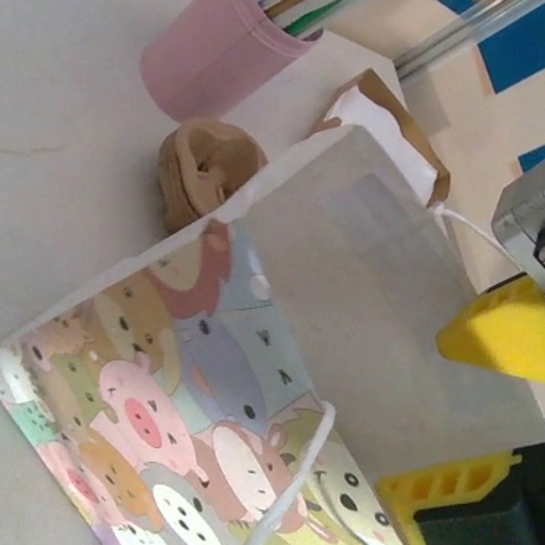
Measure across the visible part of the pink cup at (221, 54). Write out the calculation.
Real size ≈ 9.7 cm
Edge pixels: (182, 11), (255, 90)
Size in pixels = √((255 - 182)² + (90 - 11)²) = 108 px
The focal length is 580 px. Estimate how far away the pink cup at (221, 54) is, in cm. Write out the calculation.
Distance from the camera = focal length × real size / size in pixels = 580 × 9.7 / 108 = 52.1 cm
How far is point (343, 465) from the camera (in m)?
0.206
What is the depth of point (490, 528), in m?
0.166
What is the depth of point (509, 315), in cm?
26.7
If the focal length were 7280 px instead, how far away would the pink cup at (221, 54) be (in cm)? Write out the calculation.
Distance from the camera = focal length × real size / size in pixels = 7280 × 9.7 / 108 = 653.9 cm
